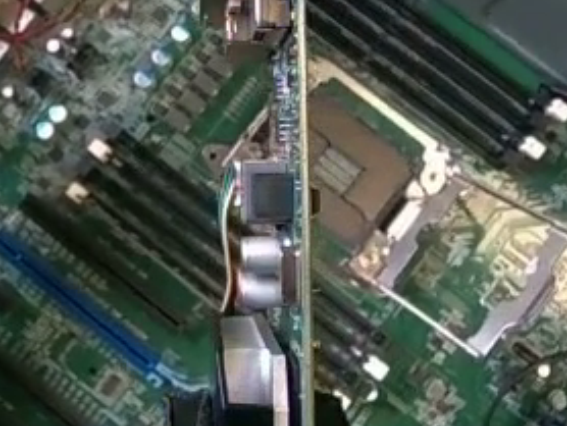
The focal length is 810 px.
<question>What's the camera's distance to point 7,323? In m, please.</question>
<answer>about 0.351 meters</answer>
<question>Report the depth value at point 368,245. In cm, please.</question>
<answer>about 36.2 centimeters</answer>
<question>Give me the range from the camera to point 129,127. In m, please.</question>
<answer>about 0.356 meters</answer>
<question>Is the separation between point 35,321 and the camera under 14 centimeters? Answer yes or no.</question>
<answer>no</answer>
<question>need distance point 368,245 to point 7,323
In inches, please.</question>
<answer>about 6.4 inches</answer>
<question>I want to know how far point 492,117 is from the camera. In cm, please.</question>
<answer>about 36.5 centimeters</answer>
